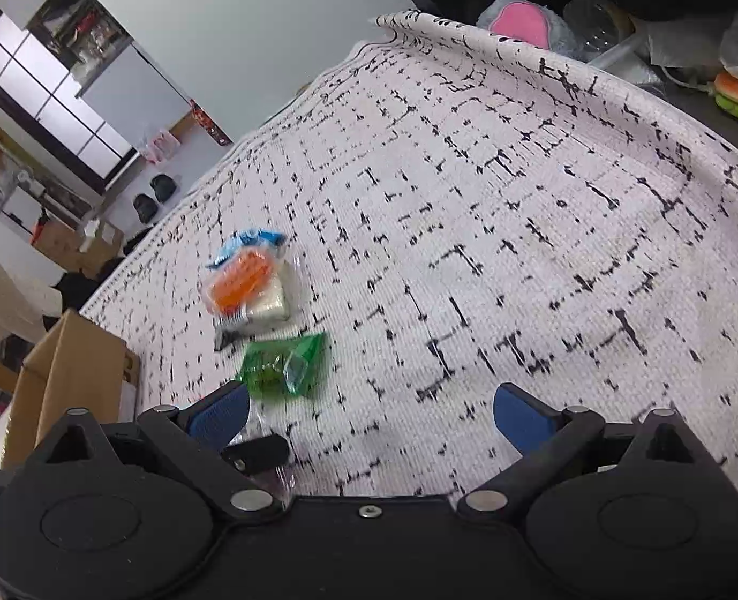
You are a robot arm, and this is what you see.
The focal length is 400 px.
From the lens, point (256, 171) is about 40.4 cm away.
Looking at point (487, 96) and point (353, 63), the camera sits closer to point (487, 96).
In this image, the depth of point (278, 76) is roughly 124.6 cm.
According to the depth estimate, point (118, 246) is 186.3 cm from the camera.
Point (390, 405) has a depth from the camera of 20.4 cm.
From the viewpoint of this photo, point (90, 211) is 267.1 cm away.
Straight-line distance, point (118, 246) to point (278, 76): 131.4 cm.
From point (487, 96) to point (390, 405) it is 23.3 cm.
